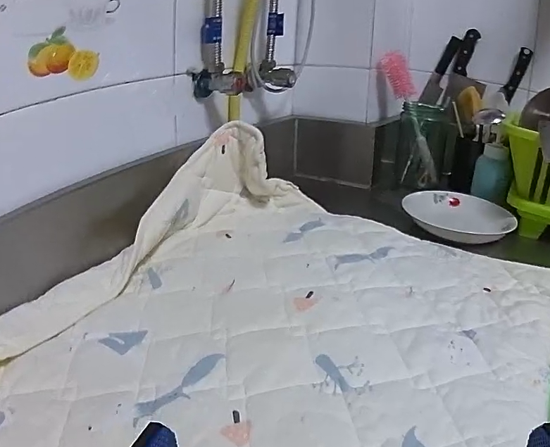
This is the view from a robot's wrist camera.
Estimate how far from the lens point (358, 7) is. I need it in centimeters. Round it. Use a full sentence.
Point (358, 7) lies at roughly 73 cm from the camera.
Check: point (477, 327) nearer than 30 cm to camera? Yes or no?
No.
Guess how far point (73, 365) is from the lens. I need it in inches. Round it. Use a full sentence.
From where the picture was taken, point (73, 365) is about 14 in away.
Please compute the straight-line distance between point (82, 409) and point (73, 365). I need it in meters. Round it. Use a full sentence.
Point (82, 409) and point (73, 365) are 0.06 m apart.
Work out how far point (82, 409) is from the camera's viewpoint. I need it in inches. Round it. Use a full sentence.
Point (82, 409) is at a depth of 12 in.
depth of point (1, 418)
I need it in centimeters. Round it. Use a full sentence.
The camera sees point (1, 418) at a depth of 29 cm.
